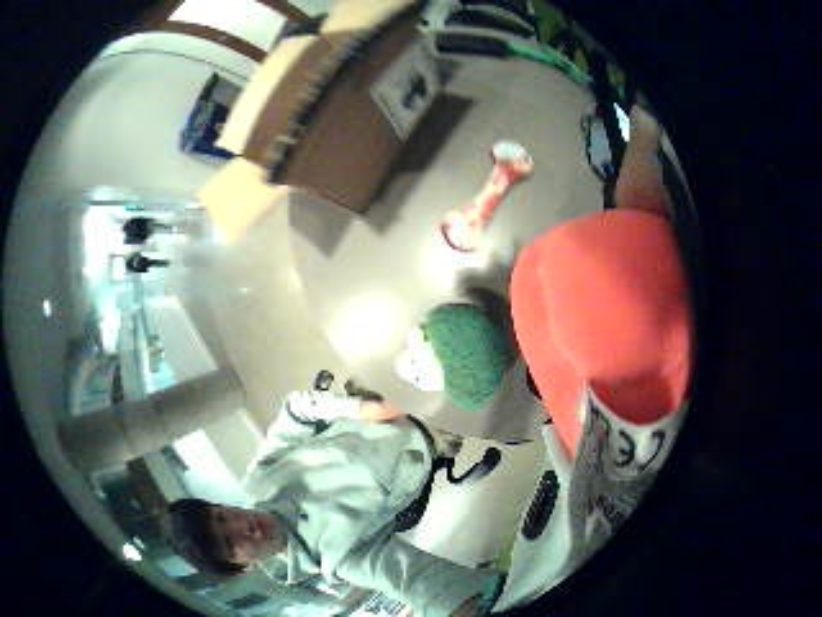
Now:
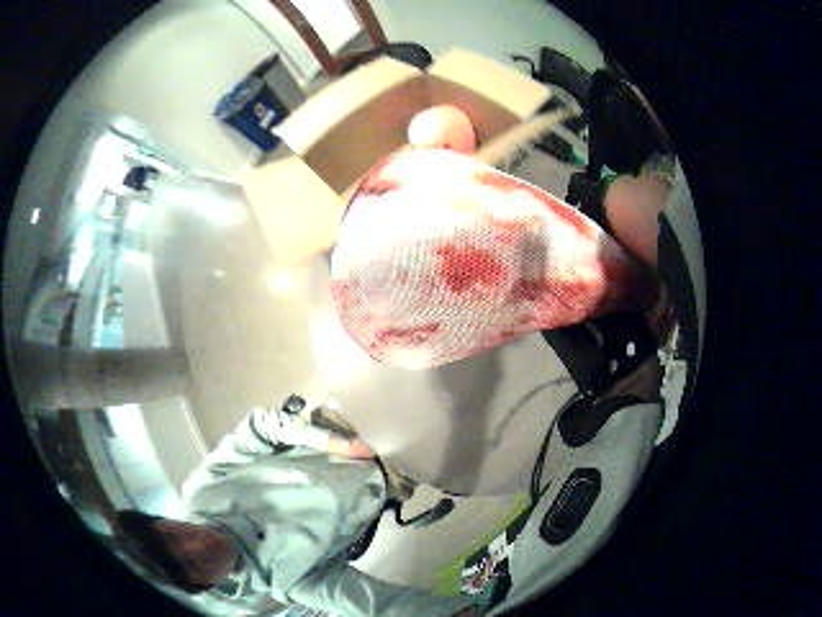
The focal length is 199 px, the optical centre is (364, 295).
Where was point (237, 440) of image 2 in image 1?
[281, 428]
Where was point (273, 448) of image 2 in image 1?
[314, 427]
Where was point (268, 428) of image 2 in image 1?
[302, 408]
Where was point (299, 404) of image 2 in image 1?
[328, 380]
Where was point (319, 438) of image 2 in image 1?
[351, 406]
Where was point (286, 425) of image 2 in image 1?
[319, 402]
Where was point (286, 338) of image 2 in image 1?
[317, 326]
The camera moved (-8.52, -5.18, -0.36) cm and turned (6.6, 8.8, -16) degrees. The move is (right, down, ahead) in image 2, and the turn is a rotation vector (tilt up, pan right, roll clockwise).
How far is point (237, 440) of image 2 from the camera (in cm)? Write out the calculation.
Same point in image 1: (281, 428)
Lens distortion: too large to triangulate
Depth ~ 45.0 cm
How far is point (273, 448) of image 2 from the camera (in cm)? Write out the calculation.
Same point in image 1: (314, 427)
Lens distortion: too large to triangulate
Depth ~ 48.9 cm
